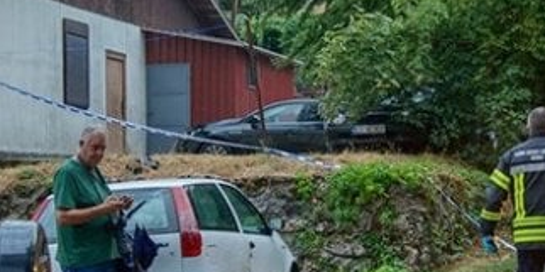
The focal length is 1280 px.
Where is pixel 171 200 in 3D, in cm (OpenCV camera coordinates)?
(-80, 51, 1025)

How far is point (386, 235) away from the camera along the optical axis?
49.2ft

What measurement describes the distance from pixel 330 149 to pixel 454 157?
86.3 inches

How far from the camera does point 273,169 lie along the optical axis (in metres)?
16.2

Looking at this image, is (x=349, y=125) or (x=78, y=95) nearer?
(x=349, y=125)

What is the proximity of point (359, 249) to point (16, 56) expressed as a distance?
26.8ft

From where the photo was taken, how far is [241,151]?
67.6ft

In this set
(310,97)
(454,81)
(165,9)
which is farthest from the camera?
(165,9)

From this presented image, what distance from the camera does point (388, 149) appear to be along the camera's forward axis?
18.5 meters

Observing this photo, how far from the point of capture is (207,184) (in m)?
11.1

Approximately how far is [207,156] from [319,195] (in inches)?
107

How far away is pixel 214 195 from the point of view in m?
11.1

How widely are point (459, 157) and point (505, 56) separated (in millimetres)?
1648

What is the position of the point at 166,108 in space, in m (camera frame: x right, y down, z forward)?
(-2.19, -0.56, 26.63)

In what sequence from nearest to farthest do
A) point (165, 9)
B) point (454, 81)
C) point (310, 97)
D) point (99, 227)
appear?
point (99, 227) → point (454, 81) → point (310, 97) → point (165, 9)

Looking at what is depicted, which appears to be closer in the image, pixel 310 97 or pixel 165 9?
pixel 310 97

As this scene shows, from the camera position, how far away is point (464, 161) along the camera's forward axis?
18373mm

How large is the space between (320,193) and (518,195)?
6853mm

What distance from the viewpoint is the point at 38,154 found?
21.2 meters

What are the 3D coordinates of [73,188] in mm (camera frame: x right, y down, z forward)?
(-1330, 352, 8617)

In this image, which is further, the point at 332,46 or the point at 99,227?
the point at 332,46

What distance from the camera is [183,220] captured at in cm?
1010

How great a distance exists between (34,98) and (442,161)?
23.4ft
